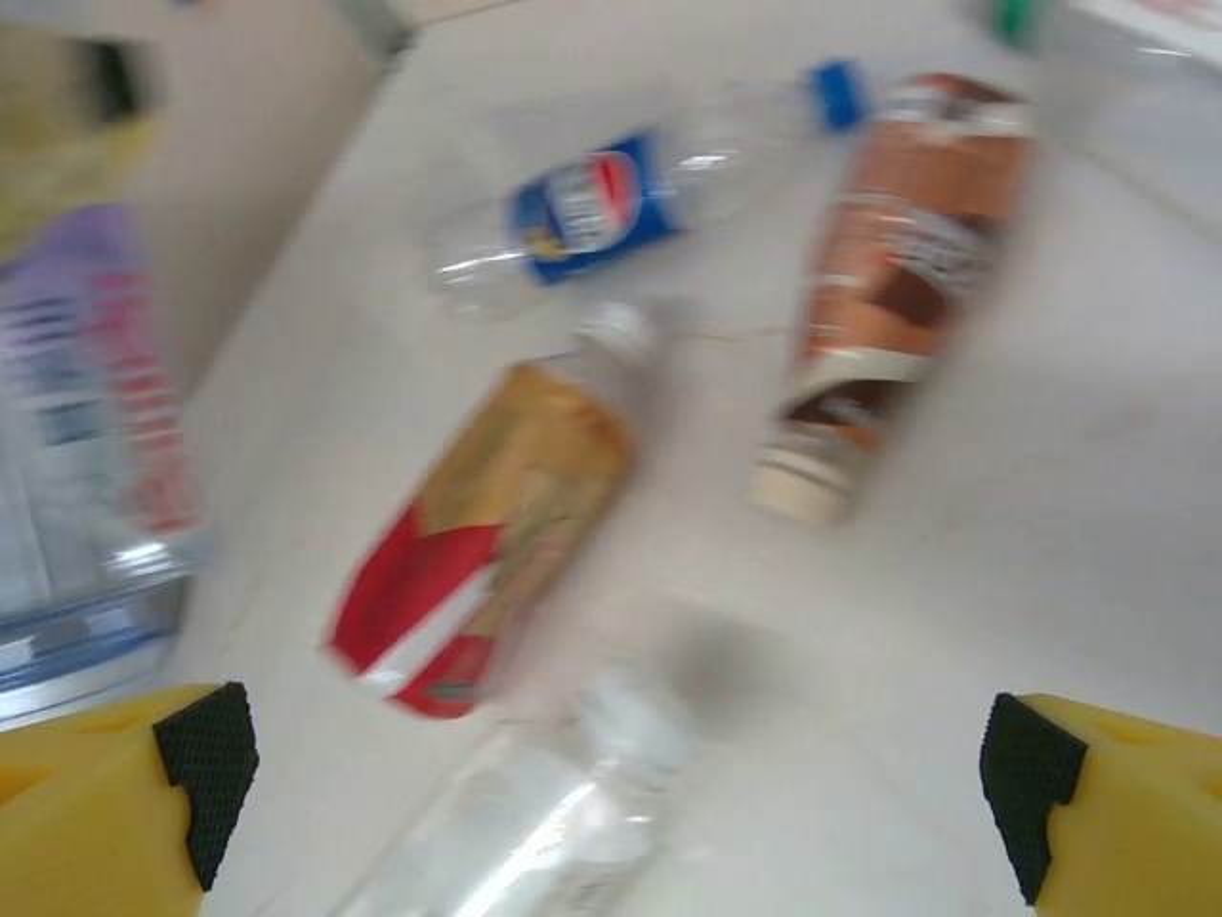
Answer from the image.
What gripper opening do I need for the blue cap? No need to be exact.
0.02 m.

